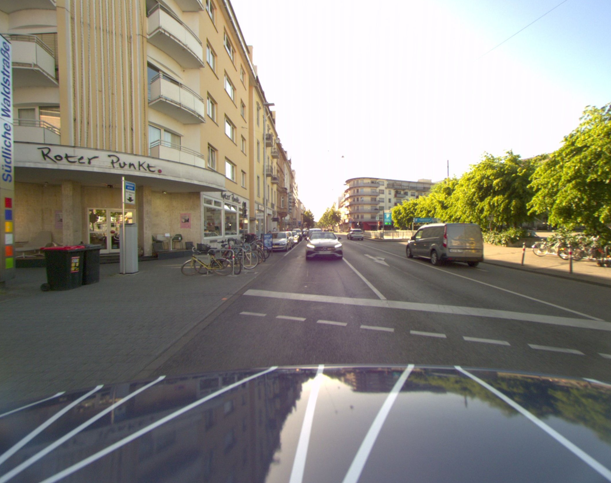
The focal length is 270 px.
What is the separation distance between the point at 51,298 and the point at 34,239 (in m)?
8.64

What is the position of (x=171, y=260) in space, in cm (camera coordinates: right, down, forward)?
(-647, 92, 1338)

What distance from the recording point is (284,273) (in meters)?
10.00

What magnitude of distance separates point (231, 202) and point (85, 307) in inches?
606

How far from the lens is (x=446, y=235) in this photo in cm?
986

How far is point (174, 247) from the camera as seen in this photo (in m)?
15.5

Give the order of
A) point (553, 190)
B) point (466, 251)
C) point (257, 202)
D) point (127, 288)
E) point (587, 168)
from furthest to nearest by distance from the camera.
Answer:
point (257, 202) > point (553, 190) > point (587, 168) > point (466, 251) > point (127, 288)

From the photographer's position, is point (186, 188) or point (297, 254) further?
point (297, 254)

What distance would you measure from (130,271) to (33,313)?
3597mm

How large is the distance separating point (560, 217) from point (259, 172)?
2638 centimetres

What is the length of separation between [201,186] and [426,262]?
11277mm

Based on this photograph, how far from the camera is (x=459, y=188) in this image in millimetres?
27765

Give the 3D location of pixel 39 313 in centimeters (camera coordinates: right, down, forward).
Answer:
(-515, 139, 557)

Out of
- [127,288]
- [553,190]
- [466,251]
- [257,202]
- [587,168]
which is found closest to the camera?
[127,288]

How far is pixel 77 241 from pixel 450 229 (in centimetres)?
1540

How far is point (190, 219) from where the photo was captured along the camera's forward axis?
15.4m

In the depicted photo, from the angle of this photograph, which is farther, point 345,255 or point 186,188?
point 345,255

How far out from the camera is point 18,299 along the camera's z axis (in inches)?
264

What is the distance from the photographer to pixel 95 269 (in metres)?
7.72

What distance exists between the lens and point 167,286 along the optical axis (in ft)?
25.9

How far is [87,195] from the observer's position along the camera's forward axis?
1304 centimetres

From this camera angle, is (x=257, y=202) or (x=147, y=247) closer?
(x=147, y=247)

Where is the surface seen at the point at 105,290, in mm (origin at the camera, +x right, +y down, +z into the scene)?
(-5204, 1278, 7345)
